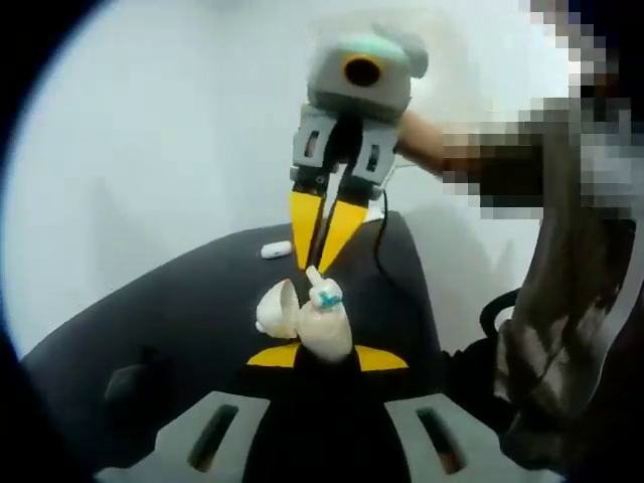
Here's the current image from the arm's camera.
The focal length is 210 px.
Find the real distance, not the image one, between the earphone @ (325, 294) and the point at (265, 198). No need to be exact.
31 inches
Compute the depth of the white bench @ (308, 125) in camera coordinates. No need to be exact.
can't see any white bench
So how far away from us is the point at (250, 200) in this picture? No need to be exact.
33 inches
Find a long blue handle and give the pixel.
not in view
